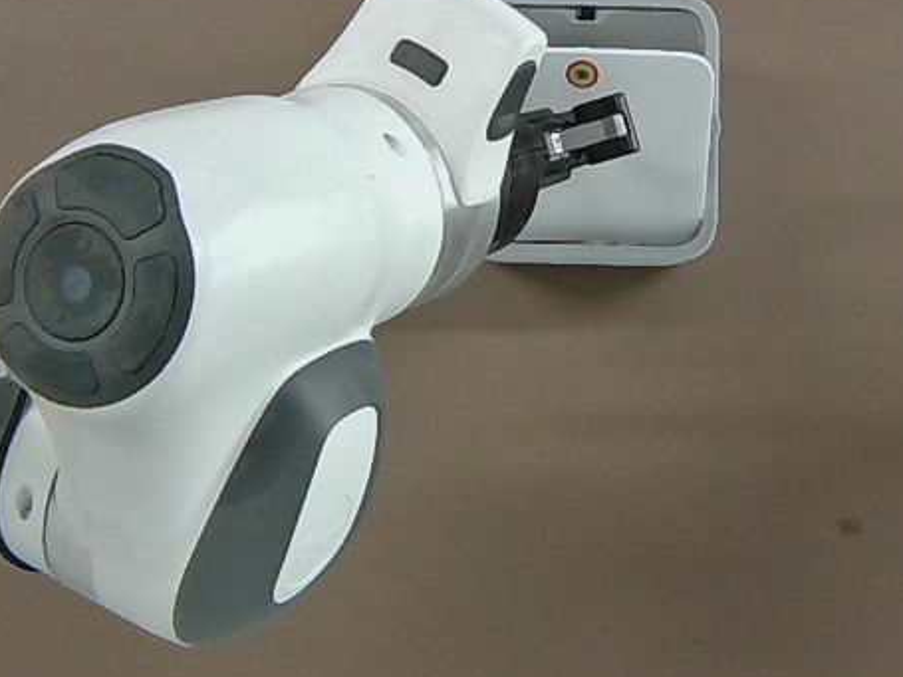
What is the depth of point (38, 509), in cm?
43.5
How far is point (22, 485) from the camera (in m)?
0.436
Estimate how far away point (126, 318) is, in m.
0.373
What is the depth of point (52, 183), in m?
0.387
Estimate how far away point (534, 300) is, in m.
0.865
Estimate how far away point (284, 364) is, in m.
0.421
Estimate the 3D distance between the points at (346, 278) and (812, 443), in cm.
49.8
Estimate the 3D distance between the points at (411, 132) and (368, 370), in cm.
8.6
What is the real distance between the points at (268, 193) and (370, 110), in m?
0.084
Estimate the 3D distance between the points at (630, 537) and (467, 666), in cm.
12.6
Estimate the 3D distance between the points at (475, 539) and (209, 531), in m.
0.449
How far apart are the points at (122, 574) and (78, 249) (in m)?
0.117
